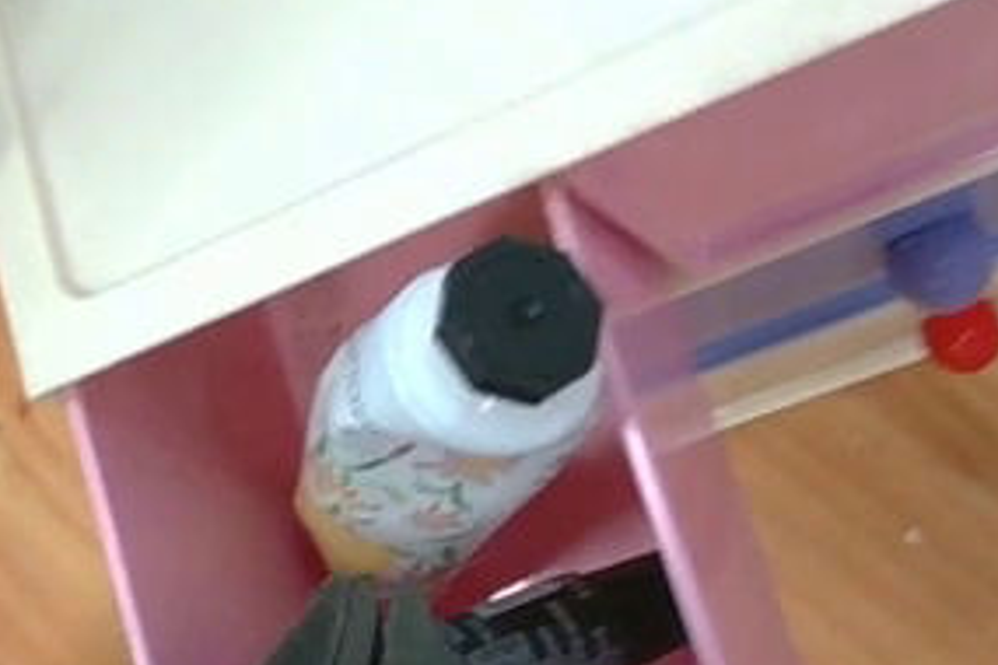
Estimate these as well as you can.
What distance is there between the white squeeze tube seen at <460, 386> and the black cap seen at <523, 306>? 1.1 cm
Is the black cap's width under 2.8 cm? Write 1 for yes and 0 for no. 1
which one closer to camera, the black cap or the purple knob seen at <933, 253>? the black cap
If you measured from the camera, would the red knob seen at <975, 351> or the white squeeze tube be closer? the white squeeze tube
